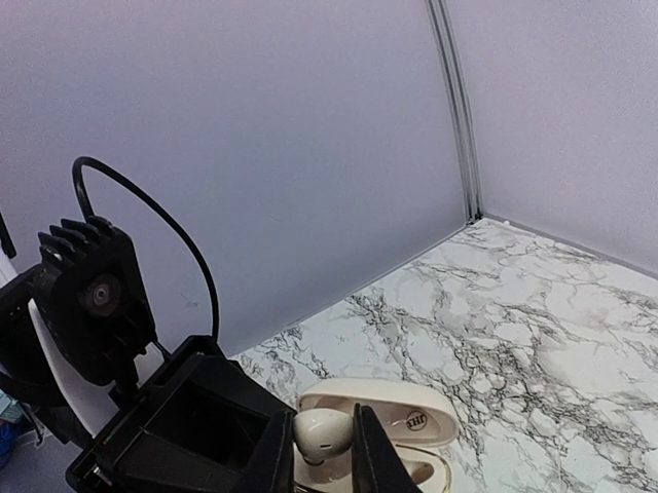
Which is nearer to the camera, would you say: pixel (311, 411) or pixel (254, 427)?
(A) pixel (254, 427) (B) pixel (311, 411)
(B)
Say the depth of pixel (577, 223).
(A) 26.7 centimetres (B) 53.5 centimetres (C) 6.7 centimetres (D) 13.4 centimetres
(B)
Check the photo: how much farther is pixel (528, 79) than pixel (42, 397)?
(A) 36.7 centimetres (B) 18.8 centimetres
(A)
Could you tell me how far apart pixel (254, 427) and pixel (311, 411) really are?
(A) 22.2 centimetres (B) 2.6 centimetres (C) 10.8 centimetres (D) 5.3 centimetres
(D)
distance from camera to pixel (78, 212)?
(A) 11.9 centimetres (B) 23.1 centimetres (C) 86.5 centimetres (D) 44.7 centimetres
(D)
